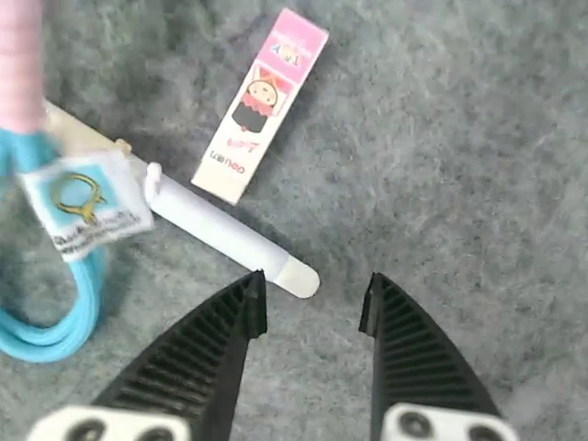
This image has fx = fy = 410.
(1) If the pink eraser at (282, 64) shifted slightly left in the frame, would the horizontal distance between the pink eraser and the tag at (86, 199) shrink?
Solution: yes
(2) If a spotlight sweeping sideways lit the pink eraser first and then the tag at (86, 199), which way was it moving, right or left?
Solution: left
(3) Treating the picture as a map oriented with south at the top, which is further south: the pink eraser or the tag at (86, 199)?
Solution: the pink eraser
